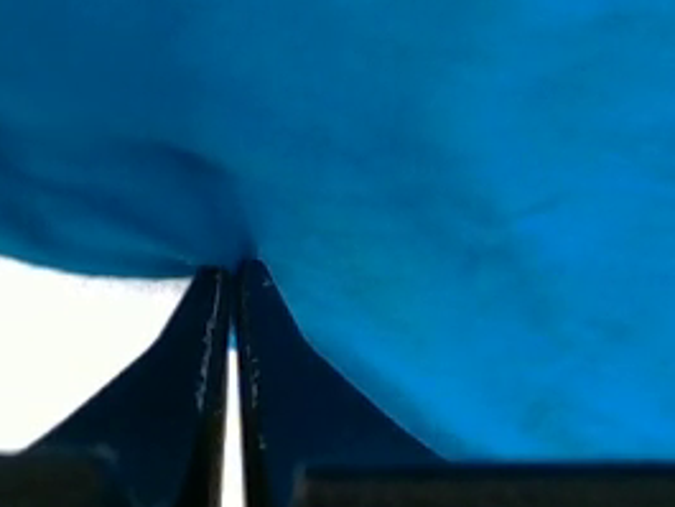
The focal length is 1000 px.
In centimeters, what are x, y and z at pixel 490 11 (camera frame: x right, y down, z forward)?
(2.0, -3.2, 13.1)

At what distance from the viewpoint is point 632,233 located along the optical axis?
0.16 metres

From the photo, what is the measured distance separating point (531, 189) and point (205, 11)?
0.06 metres

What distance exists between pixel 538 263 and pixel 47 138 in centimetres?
8.1

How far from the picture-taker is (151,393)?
94 millimetres

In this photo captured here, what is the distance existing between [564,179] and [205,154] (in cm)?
5.5

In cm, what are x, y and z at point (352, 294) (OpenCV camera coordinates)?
(0.2, 0.6, 16.2)

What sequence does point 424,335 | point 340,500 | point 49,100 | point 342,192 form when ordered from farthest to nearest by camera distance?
point 424,335
point 342,192
point 49,100
point 340,500

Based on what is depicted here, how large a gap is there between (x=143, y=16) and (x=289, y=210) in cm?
4.0

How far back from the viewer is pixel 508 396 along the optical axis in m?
0.19

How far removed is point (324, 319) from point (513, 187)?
37 mm

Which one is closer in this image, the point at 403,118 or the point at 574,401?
the point at 403,118

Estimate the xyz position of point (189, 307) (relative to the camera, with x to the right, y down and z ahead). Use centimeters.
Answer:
(-1.8, 0.6, 12.3)

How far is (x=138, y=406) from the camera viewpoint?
9.1 cm

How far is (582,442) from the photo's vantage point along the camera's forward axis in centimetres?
19.9

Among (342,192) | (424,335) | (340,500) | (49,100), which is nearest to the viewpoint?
(340,500)

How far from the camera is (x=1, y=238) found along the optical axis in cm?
14.1

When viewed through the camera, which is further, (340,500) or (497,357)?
(497,357)

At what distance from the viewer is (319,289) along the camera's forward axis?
161 mm

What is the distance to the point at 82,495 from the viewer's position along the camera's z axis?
0.04 metres

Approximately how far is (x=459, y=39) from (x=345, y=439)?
67mm

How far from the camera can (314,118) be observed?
5.41 inches

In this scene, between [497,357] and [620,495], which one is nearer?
[620,495]
